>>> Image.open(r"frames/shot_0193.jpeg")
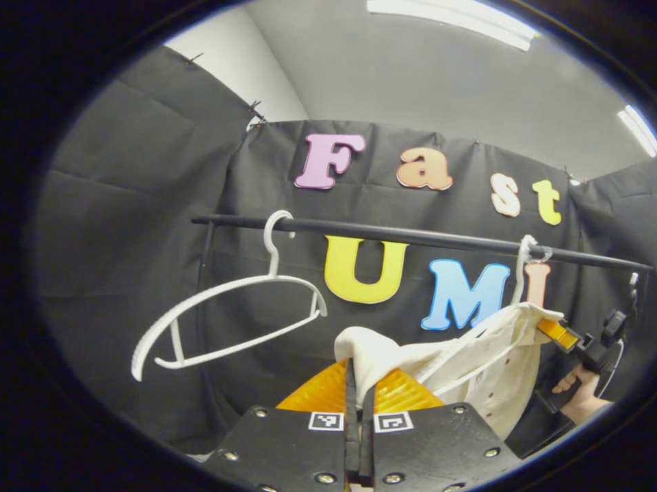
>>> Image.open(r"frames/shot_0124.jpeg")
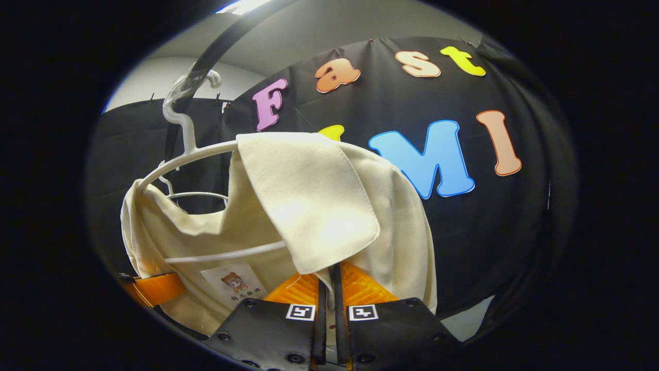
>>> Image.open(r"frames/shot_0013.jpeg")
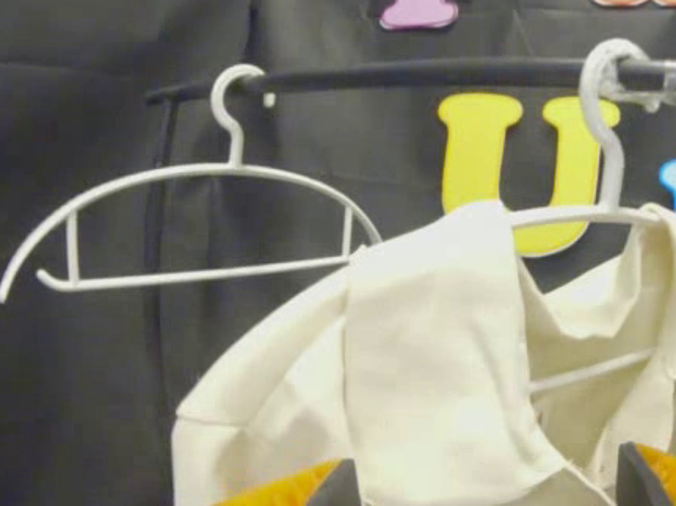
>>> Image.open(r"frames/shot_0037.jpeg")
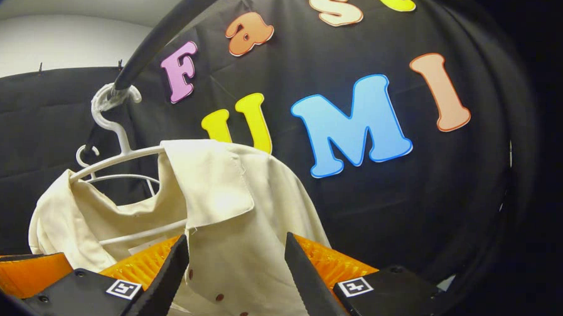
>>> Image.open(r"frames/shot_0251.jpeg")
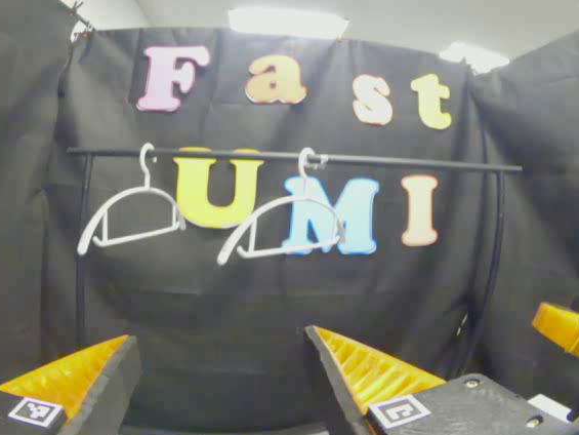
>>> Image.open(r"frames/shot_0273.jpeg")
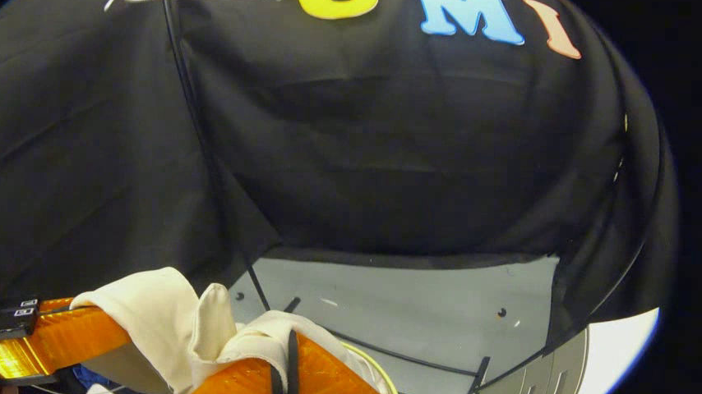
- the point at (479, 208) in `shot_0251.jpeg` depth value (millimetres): 1255
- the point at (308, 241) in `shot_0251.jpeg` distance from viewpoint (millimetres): 1157
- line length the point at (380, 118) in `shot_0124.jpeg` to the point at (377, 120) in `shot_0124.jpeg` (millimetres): 17
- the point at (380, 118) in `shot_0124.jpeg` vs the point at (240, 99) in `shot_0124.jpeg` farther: point at (240, 99) in `shot_0124.jpeg`
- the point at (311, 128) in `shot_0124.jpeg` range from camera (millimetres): 664
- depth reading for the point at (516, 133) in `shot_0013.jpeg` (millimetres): 787
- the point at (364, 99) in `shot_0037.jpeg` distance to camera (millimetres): 584
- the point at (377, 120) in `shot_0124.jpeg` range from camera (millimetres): 548
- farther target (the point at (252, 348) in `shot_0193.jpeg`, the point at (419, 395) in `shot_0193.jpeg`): point at (252, 348) in `shot_0193.jpeg`
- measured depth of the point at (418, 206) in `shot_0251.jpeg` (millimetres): 1232
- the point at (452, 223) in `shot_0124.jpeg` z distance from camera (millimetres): 488
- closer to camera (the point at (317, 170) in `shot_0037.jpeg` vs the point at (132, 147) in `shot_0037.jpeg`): point at (317, 170) in `shot_0037.jpeg`
